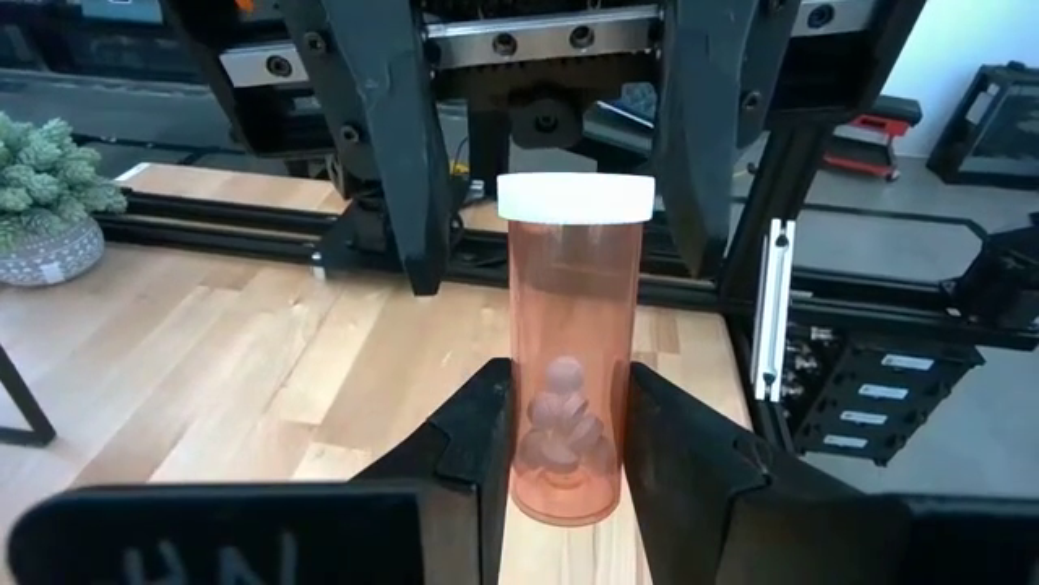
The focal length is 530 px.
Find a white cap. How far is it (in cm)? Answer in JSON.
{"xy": [543, 197], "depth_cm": 8.6}
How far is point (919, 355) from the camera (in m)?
0.53
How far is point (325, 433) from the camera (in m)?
0.40
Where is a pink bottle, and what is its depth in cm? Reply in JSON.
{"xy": [575, 213], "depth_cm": 8.5}
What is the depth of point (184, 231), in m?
0.56
